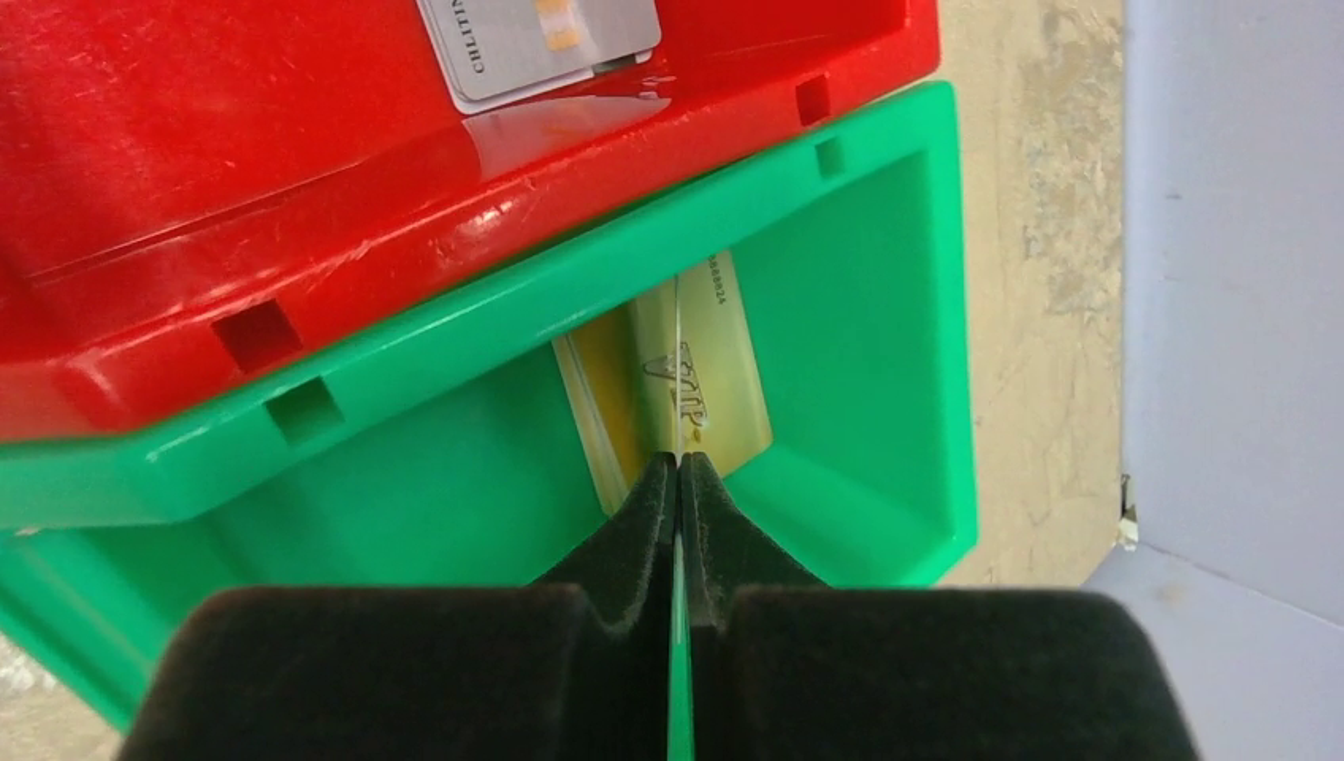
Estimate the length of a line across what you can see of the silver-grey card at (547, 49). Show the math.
Actual size ≈ 4.9 cm
Opposite edges: (436, 49), (647, 49)
Apparent size = 647 - 436 = 211 px
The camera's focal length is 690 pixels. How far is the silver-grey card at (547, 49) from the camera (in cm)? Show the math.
Distance from the camera = focal length · actual size / apparent size = 690 · 4.9 / 211 = 16.0 cm
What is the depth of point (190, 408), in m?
0.076
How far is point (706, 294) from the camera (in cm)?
19.5
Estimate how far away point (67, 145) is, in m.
0.118
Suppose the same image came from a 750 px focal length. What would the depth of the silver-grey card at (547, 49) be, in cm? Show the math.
Distance from the camera = focal length · actual size / apparent size = 750 · 4.9 / 211 = 17.4 cm
